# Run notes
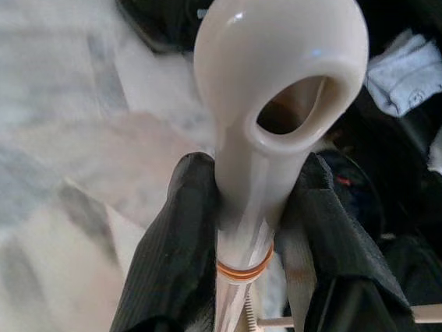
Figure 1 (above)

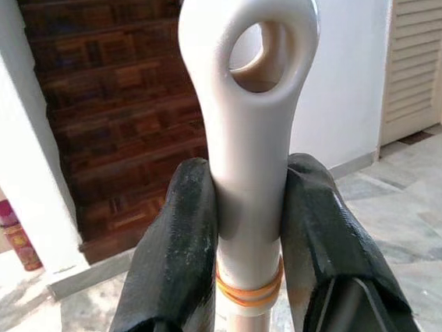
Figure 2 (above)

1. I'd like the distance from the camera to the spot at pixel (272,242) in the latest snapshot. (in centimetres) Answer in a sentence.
It's 9.4 cm away.
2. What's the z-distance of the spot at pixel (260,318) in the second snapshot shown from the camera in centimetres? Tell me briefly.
Looks like 11.5 cm.
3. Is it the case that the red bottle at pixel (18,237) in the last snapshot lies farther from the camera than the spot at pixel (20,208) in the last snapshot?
yes
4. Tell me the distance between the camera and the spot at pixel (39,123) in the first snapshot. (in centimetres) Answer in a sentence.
That's 79.2 cm.
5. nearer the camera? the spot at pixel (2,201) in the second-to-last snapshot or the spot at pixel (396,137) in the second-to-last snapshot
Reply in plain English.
The spot at pixel (2,201) in the second-to-last snapshot, by the look of it.
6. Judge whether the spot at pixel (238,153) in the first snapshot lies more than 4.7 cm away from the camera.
yes
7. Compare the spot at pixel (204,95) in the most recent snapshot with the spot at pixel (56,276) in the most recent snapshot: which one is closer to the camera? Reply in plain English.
The spot at pixel (204,95) in the most recent snapshot, I think.
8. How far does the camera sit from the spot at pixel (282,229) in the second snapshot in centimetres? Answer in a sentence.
Its depth is about 9.0 cm.
